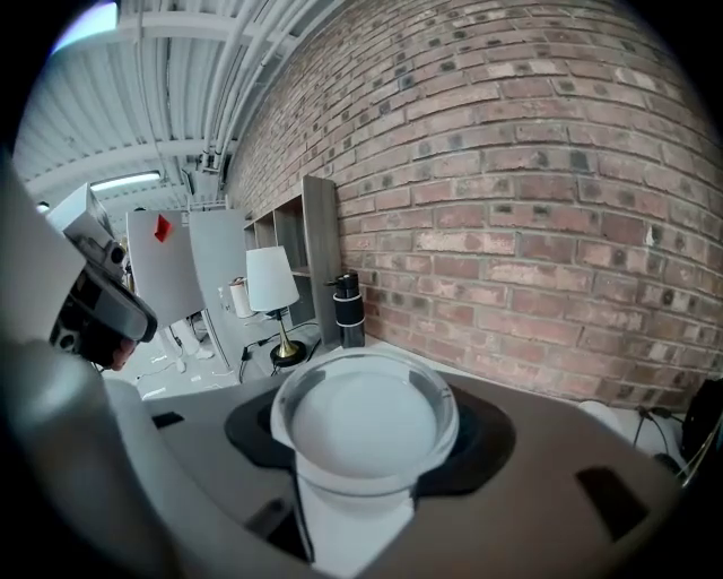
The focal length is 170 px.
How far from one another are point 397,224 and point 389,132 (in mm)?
272

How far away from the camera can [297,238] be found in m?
0.748

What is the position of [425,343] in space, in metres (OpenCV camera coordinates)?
(0.182, 0.166, 0.481)

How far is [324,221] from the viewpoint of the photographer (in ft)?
1.840

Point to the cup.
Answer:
(365,421)

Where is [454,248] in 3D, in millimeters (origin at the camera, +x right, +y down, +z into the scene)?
(210, -91, 365)

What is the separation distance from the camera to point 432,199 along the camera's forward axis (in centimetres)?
36.9

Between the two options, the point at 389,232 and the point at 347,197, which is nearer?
the point at 389,232

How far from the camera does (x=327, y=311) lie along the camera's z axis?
0.622 m

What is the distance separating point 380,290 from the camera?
556mm

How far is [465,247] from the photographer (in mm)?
347

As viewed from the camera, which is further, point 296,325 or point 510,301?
point 296,325

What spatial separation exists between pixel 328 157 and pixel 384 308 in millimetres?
607

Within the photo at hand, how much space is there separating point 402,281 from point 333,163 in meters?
0.502

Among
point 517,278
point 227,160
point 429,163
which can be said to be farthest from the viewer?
point 227,160

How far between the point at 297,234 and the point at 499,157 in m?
0.773

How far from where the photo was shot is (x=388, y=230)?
0.479 metres

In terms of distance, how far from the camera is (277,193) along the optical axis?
914 millimetres
